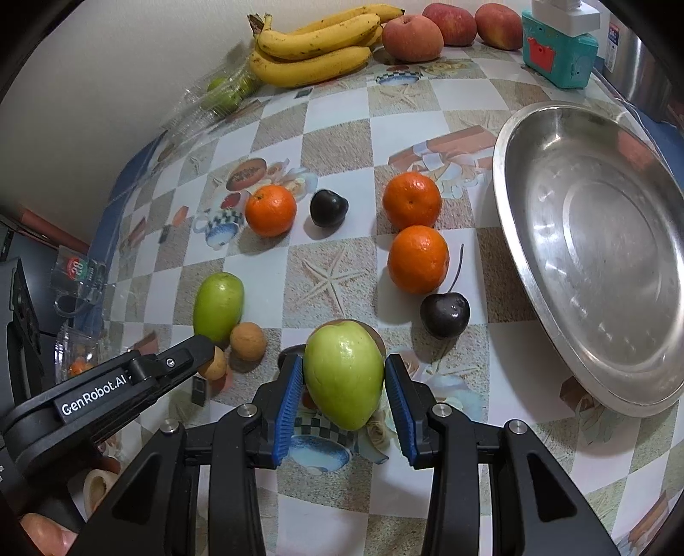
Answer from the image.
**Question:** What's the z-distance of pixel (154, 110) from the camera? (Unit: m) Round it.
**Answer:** 0.36 metres

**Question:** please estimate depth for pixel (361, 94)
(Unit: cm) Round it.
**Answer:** 21 centimetres

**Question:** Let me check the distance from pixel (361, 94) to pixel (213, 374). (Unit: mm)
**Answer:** 284 millimetres

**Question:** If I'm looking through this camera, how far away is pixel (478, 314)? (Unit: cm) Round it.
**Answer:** 14 centimetres

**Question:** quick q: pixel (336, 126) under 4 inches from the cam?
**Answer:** nope

